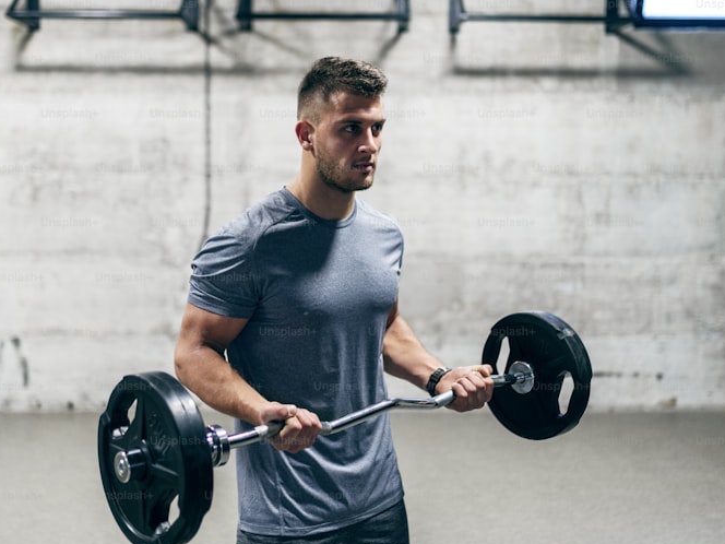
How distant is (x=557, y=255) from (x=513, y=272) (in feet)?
0.87

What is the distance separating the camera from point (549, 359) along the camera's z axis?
1.88 meters

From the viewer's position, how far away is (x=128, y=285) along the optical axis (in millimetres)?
4793

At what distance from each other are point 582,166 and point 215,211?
2068 mm

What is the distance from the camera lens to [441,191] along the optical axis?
4.79 metres

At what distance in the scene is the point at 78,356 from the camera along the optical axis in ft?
15.8

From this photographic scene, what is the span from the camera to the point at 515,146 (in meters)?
4.78

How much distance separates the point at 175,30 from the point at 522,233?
7.31 ft

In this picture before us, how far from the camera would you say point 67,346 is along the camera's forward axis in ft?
15.8

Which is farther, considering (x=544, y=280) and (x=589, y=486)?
(x=544, y=280)

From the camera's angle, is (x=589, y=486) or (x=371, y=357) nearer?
(x=371, y=357)

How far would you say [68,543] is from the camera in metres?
3.12

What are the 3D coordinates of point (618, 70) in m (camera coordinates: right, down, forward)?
(1.42, -1.12, 4.74)

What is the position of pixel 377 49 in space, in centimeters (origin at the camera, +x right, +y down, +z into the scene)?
(8, -122, 466)

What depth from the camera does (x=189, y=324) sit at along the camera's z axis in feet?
5.14

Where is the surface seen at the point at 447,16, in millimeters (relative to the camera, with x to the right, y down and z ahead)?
(465, -1401, 4675)

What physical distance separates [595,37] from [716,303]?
1.65 metres

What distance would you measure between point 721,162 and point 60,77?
12.1 feet

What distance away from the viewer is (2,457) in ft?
13.3

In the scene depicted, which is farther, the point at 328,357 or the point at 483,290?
the point at 483,290

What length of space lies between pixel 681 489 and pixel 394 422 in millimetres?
1513

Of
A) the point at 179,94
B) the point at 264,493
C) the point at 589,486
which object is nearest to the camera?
the point at 264,493

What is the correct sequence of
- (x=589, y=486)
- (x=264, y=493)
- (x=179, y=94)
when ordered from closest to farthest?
(x=264, y=493), (x=589, y=486), (x=179, y=94)
